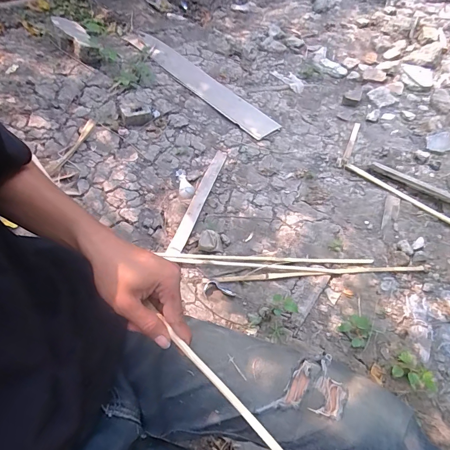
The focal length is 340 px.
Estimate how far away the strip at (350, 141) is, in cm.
121.5
